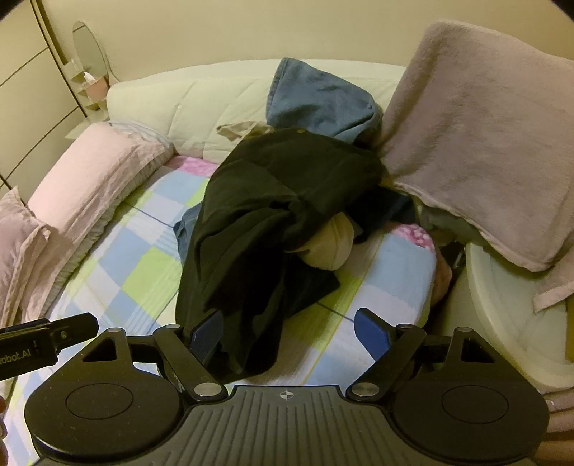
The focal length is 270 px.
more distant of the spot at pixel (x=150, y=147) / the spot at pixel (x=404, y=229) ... The spot at pixel (x=150, y=147)
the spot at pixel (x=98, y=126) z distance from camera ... 74 centimeters
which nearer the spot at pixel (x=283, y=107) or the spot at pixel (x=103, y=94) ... The spot at pixel (x=283, y=107)
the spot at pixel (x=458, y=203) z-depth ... 37 centimeters
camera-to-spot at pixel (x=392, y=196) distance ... 48 centimeters
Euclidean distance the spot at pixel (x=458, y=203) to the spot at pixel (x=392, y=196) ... 13 centimeters
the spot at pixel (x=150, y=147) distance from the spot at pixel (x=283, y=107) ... 47 centimeters
